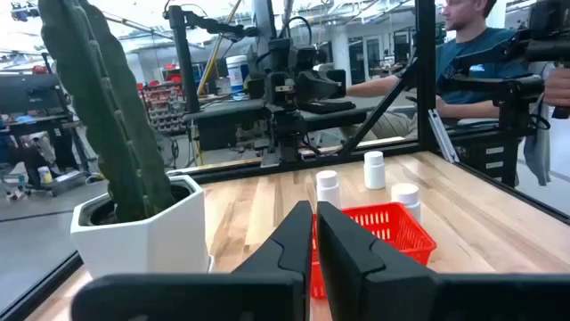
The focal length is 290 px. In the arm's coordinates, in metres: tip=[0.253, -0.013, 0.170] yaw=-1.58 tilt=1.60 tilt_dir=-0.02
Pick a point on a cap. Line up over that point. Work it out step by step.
Cap: at (327, 177)
Going straight down, the gripper lands: below the picture
Offset right in the picture ≈ 0.041 m
Offset up in the picture ≈ 0.378 m
Picture right, in the arm's axes = (cos(yaw), sin(yaw)) = (cos(-1.58), sin(-1.58)) = (-0.009, -1.000)
Picture up, in the arm's axes = (-sin(yaw), cos(yaw)) = (1.000, -0.009)
Move = offset right * picture right + offset up * picture up = 0.041 * (-0.009, -1.000) + 0.378 * (1.000, -0.009) = (0.378, -0.044) m
Goal = tip + move = (0.253, -0.013) + (0.378, -0.044) = (0.631, -0.057) m
Length of the move = sqrt(0.378^2 + (-0.044)^2) = 0.381 m
Lined up before moving (within 0.02 m)? 0.381 >= 0.02, so no
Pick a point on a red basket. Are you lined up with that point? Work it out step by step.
Red basket: at (385, 218)
Going straight down, the gripper lands: below the picture
Offset right in the picture ≈ 0.108 m
Offset up in the picture ≈ 0.274 m
Picture right, in the arm's axes = (cos(yaw), sin(yaw)) = (cos(-1.58), sin(-1.58)) = (-0.009, -1.000)
Picture up, in the arm's axes = (-sin(yaw), cos(yaw)) = (1.000, -0.009)
Move = offset right * picture right + offset up * picture up = 0.108 * (-0.009, -1.000) + 0.274 * (1.000, -0.009) = (0.273, -0.110) m
Goal = tip + move = (0.253, -0.013) + (0.273, -0.110) = (0.526, -0.123) m
Length of the move = sqrt(0.273^2 + (-0.110)^2) = 0.294 m
Lined up (within 0.02 m)? 0.294 >= 0.02, so no
